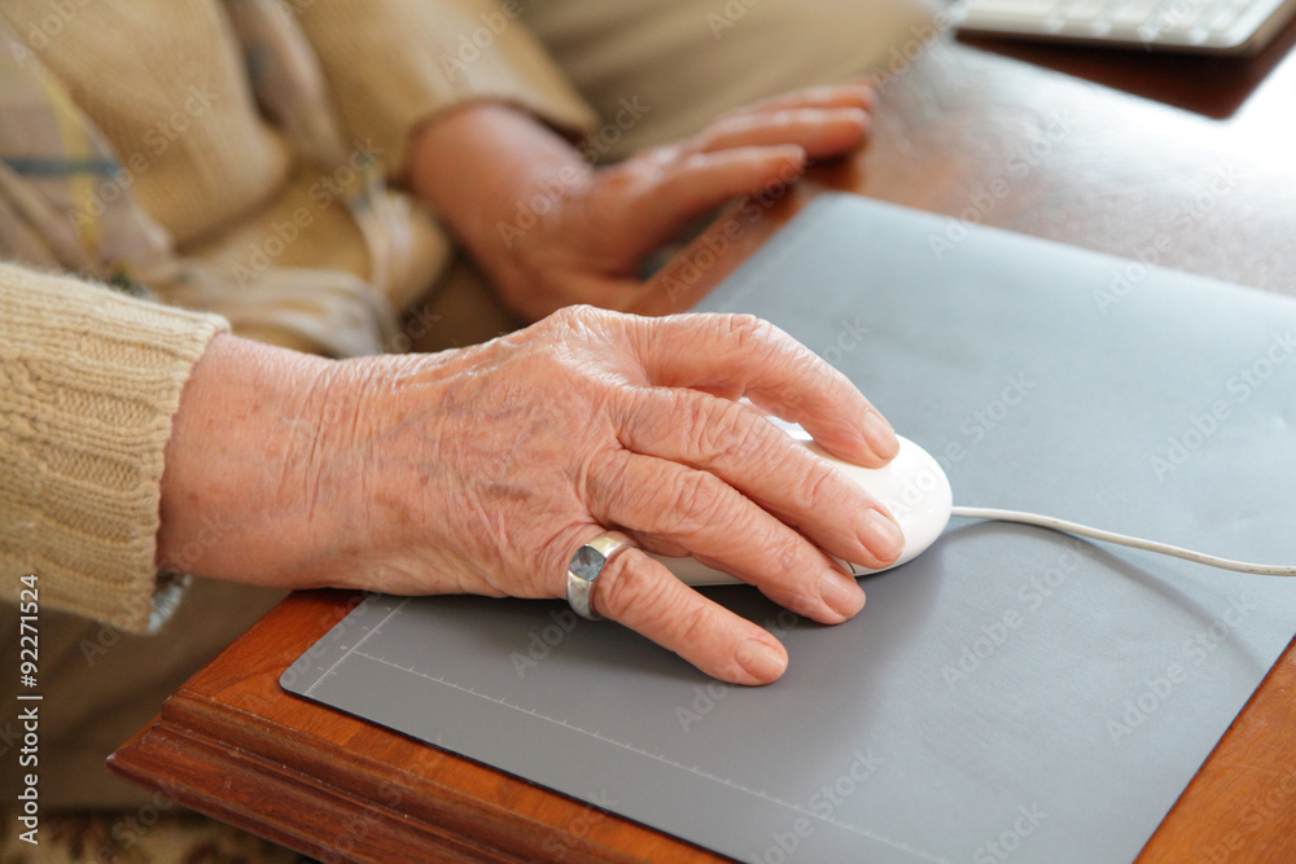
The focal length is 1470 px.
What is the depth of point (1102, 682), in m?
0.332
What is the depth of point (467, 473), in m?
0.379
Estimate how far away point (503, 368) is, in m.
0.385
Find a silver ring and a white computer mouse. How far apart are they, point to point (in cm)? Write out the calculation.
Silver ring: pixel (591, 570), depth ≈ 35.9 cm
White computer mouse: pixel (888, 486), depth ≈ 36.7 cm
Gap across the image ≈ 7.6 cm
Depth gap = 36.7 - 35.9 = 0.8 cm
Distance = sqrt(gap across the image^2 + depth gap^2) = sqrt(7.6^2 + 0.8^2) = 7.6 cm
